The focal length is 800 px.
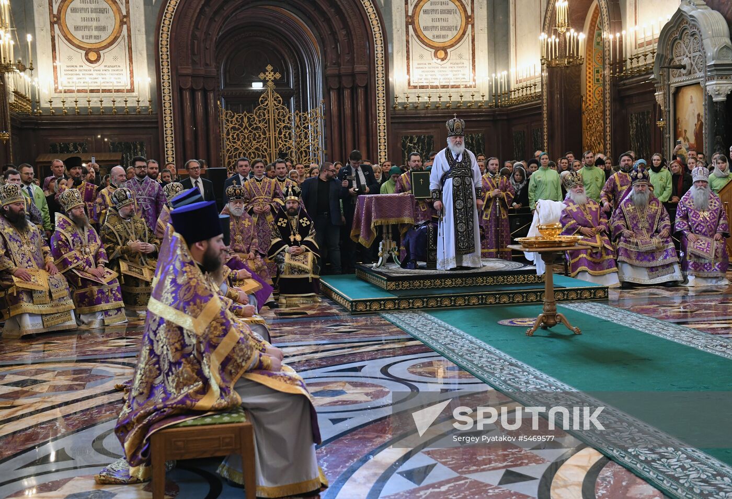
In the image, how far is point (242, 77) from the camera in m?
28.2

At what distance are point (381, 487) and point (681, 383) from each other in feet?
8.58

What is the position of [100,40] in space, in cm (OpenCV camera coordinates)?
(-590, -464, 1778)

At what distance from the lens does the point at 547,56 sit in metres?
14.9

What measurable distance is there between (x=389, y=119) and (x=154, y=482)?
16.1m

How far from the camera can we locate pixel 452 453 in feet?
13.9

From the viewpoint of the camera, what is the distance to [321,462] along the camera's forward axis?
13.6ft

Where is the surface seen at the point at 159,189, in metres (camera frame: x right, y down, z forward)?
(-2.52, -0.73, 9.77)

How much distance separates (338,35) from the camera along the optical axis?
18.8 m

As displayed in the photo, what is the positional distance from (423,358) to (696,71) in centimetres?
868

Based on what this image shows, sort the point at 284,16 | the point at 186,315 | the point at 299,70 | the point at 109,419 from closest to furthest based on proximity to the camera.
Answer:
the point at 186,315 < the point at 109,419 < the point at 284,16 < the point at 299,70

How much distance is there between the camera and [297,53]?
2634 centimetres

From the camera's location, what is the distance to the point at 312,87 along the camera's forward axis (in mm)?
24516

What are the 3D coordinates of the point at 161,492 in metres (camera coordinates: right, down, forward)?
(-0.88, 1.05, 3.45)

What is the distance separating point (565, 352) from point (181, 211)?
12.9 ft

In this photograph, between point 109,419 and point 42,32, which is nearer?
point 109,419

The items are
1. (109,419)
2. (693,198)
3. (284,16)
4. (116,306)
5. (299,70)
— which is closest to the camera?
(109,419)

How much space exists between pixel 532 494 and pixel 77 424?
2.88m

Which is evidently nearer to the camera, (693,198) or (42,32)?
(693,198)

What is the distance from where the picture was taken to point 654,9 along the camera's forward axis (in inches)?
560

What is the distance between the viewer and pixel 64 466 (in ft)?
13.9

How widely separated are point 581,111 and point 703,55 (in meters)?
4.72
